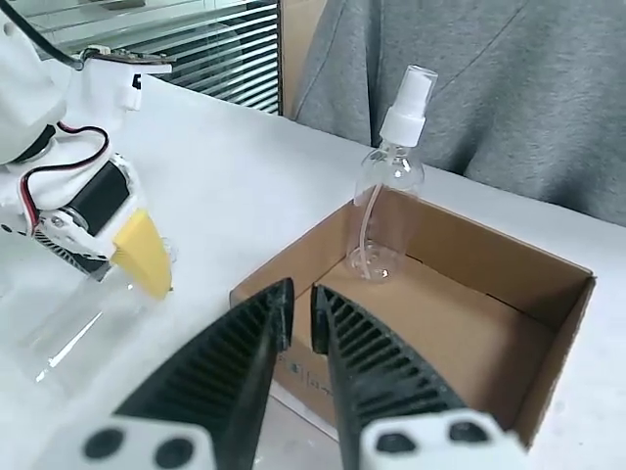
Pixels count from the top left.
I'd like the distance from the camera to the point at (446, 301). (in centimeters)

around 33.5 centimeters

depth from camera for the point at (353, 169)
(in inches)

around 19.9 inches

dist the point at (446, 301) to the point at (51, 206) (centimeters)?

around 26.3 centimeters

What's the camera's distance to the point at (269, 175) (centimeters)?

around 47.0 centimeters

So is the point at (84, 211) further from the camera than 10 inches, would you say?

nope

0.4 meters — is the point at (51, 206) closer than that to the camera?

yep

